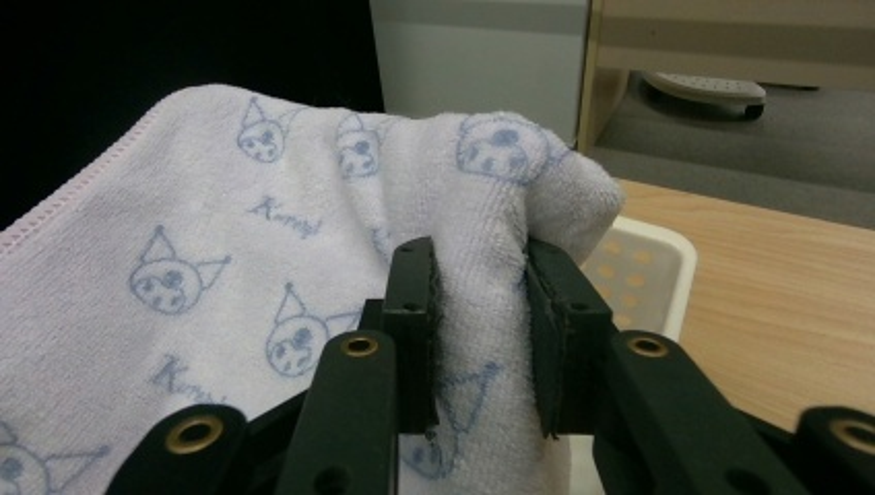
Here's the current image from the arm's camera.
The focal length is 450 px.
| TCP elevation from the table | 6 in |
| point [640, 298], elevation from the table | 2 in |
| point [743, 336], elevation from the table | 0 in |
